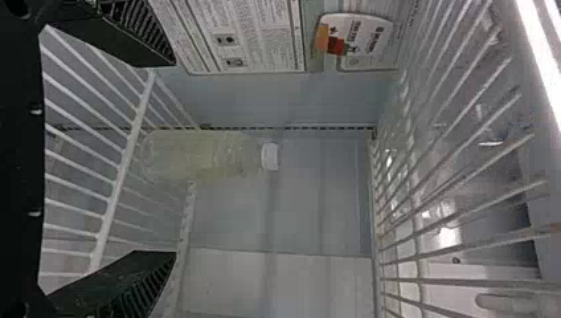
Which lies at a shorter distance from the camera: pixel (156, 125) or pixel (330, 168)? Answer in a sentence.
Pixel (156, 125) is the nearer one.
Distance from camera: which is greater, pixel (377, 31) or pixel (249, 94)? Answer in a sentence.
Pixel (249, 94) is further.
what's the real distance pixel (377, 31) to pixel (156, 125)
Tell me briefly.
About 28.2 centimetres apart.
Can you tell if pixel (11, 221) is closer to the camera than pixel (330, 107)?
yes
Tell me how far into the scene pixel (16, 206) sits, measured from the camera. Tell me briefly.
About 7.3 centimetres.
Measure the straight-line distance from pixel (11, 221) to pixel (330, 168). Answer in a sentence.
That's roughly 40.9 centimetres.
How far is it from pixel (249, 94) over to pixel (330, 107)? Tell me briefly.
Estimated: 11.2 centimetres.
